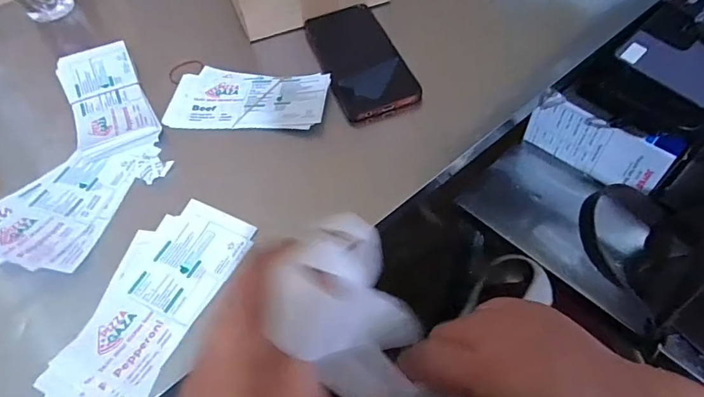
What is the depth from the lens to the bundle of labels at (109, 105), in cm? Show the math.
Opposite edges: (92, 48), (121, 146)
Actual size across the view: about 10.5 cm
Size in pixels = sqrt((121 - 92)^2 + (146 - 48)^2) = 102 px
Focal length: about 470 px
Depth = focal length * actual size / size in pixels = 470 * 10.5 / 102 = 48.4 cm
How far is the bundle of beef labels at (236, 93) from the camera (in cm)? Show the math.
Opposite edges: (172, 96), (325, 104)
Actual size across the view: about 15.5 cm
Size in pixels = sqrt((325 - 172)^2 + (104 - 96)^2) = 153 px
Depth = focal length * actual size / size in pixels = 470 * 15.5 / 153 = 47.6 cm
